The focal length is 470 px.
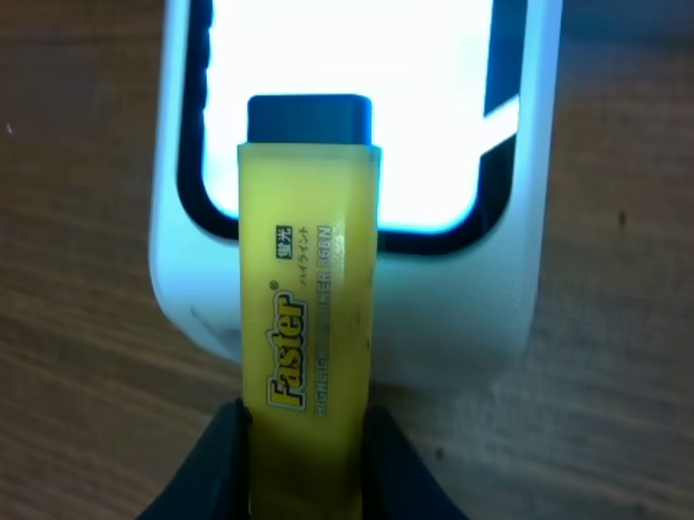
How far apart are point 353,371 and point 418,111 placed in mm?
54

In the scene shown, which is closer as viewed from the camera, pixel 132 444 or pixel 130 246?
pixel 132 444

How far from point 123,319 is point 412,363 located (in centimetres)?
11.3

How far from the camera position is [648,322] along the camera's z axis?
15.1 centimetres

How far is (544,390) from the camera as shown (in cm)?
14.8

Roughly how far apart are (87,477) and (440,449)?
0.381ft

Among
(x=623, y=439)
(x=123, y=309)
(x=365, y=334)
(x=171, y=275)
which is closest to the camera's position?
(x=365, y=334)

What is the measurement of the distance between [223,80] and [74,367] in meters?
0.123

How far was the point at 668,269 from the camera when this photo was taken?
156 mm

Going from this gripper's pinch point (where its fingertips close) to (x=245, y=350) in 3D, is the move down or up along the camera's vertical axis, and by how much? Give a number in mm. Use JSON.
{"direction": "up", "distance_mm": 18}

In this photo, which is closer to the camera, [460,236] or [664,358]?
[460,236]

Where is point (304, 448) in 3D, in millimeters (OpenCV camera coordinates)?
(-8, 33, 82)

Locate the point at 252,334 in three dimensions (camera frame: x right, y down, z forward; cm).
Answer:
(-1.7, 1.3, 8.1)

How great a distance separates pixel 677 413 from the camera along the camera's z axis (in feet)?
0.469

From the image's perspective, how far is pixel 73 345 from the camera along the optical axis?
0.165 metres

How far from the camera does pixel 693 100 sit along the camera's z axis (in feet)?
0.570

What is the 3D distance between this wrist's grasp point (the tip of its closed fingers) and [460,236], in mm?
49

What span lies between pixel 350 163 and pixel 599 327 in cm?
11.6

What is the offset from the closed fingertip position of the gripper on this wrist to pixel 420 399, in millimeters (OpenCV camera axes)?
(30, 10, 56)

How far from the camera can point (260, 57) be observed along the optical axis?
101 millimetres

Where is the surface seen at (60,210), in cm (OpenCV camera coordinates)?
(-11.8, -2.1, 18.4)

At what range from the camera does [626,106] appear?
0.176m

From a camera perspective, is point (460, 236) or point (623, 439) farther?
point (623, 439)

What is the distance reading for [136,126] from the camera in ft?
0.635

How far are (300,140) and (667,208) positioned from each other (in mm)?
142

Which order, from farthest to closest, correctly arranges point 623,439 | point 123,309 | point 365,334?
1. point 123,309
2. point 623,439
3. point 365,334

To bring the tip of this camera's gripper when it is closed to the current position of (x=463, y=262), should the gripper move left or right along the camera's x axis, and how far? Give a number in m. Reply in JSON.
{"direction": "right", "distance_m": 0.030}
